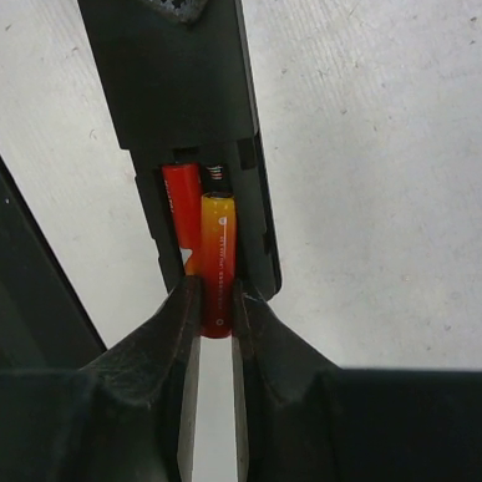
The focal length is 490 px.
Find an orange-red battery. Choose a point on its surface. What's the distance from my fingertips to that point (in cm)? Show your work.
Where the fingertips would meet: pixel (215, 288), depth ~ 14.9 cm
Orange-red battery: pixel (218, 208), depth ~ 13.5 cm
Ahead = object depth - fingertip depth = 13.5 - 14.9 = -1.4 cm
Right of the fingertips ~ 0.1 cm
Down from the fingertips ~ -2.4 cm
Total distance = sqrt(ahead**2 + right**2 + down**2) = sqrt((-1.4)**2 + 0.1**2 + (-2.4)**2) = 2.8 cm
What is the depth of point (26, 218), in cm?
30.3
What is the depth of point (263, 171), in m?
0.137
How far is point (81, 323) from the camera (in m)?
0.319
